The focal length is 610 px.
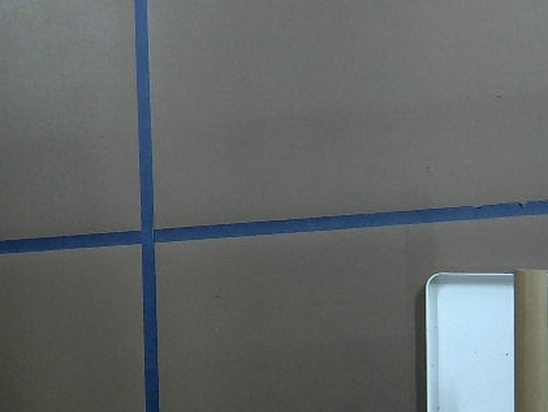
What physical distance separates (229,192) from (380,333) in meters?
0.15

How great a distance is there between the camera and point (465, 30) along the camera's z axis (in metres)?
0.43

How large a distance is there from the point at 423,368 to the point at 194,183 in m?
0.21

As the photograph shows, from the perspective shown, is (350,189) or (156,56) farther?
(156,56)

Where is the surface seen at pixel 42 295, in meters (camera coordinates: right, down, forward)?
(-0.169, 0.065, 0.450)

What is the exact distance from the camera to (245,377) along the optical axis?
1.375ft

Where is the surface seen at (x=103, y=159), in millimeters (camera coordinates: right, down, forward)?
(-126, -34, 460)

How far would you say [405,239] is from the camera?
0.42 metres

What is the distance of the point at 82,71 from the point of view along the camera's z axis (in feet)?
1.55

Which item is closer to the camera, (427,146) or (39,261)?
(427,146)

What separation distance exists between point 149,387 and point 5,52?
280 mm

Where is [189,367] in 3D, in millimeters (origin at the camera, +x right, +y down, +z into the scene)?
(-59, 113, 426)

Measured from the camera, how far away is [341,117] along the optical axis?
43.8 centimetres

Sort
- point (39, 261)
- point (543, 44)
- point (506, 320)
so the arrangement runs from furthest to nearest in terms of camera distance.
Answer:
point (39, 261) → point (543, 44) → point (506, 320)

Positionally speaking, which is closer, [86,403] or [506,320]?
[506,320]

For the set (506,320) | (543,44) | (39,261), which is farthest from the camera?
(39,261)

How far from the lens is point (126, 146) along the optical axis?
459mm

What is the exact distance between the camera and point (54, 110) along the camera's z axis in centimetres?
47.2

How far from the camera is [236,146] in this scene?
0.45 m

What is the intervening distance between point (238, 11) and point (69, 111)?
14.8cm

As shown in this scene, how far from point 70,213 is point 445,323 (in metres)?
0.28

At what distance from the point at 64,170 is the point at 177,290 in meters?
0.13

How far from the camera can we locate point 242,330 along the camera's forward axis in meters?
0.42
